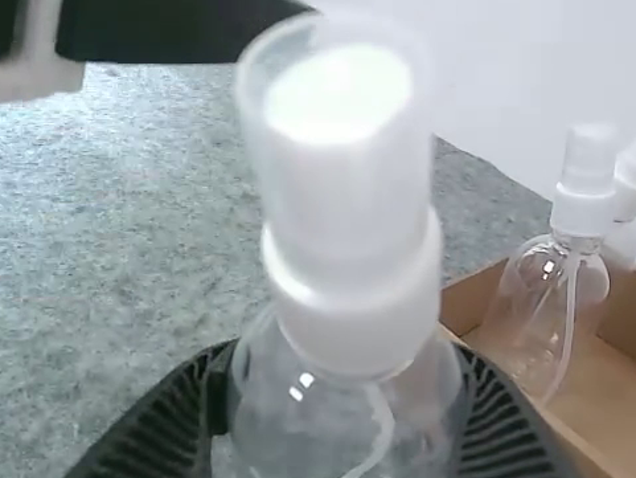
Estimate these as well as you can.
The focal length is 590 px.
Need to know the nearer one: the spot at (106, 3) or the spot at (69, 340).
the spot at (106, 3)
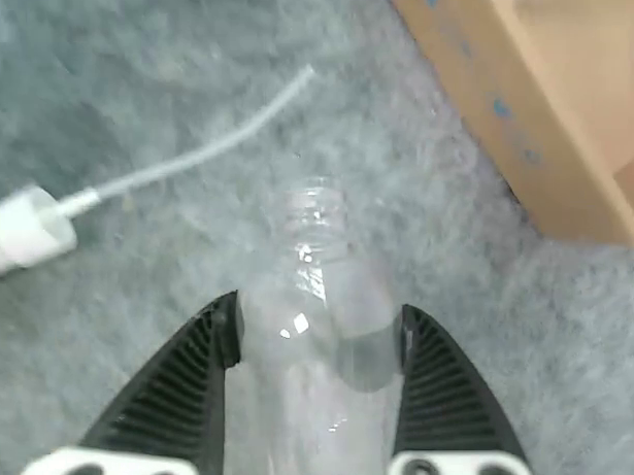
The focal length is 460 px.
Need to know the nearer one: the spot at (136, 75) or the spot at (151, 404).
the spot at (151, 404)
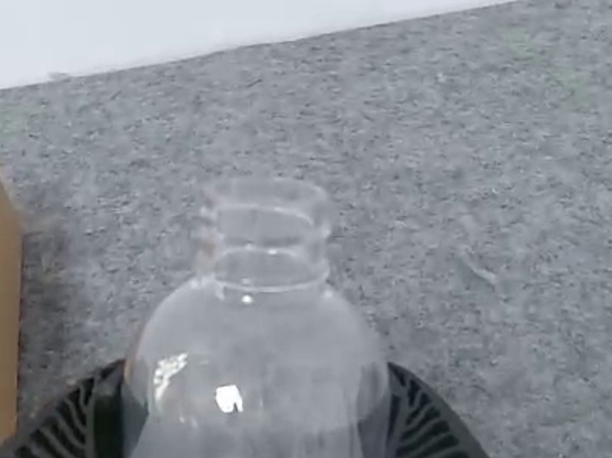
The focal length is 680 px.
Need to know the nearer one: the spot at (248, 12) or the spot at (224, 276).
the spot at (224, 276)
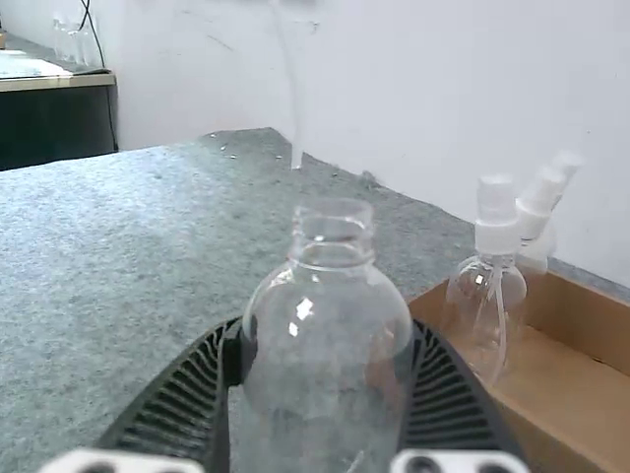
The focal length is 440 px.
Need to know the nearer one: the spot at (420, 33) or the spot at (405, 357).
the spot at (405, 357)
